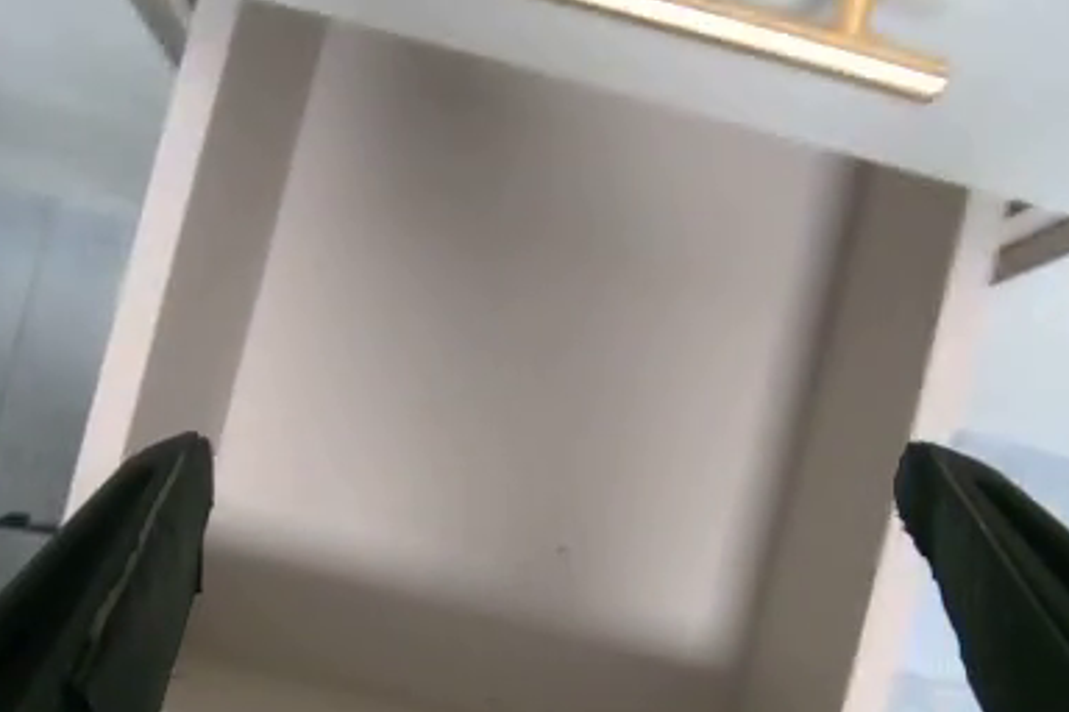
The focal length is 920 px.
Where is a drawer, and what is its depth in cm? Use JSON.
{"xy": [549, 324], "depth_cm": 50.3}
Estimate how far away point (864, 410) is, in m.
0.437
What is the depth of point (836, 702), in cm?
38.6
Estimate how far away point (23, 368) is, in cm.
85.1
